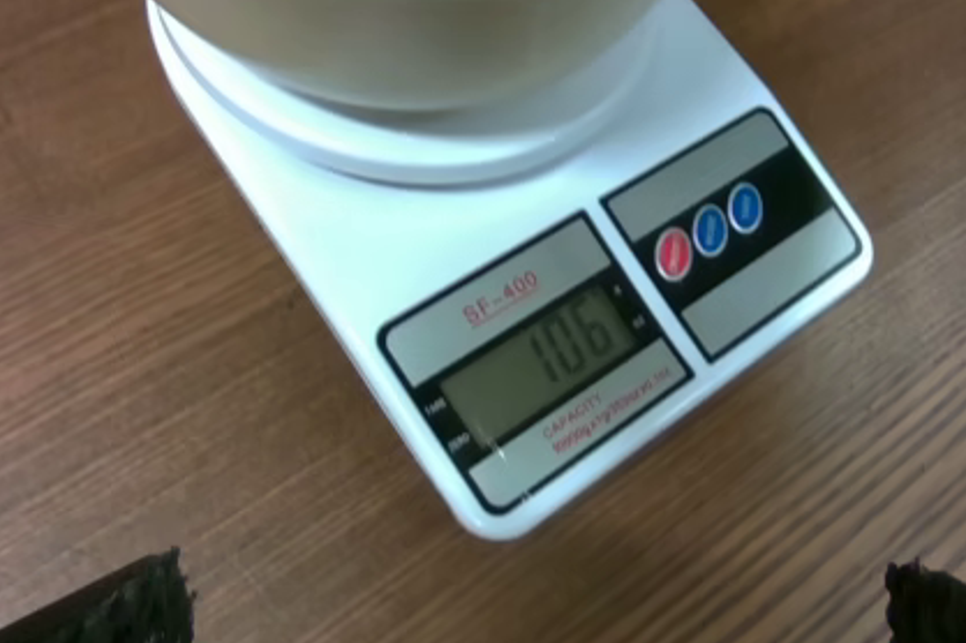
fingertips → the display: 0.110 metres
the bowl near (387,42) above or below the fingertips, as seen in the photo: above
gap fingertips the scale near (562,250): 0.124 metres
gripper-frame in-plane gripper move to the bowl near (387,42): 0.030 metres left, 0.060 metres up
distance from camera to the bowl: 0.138 metres
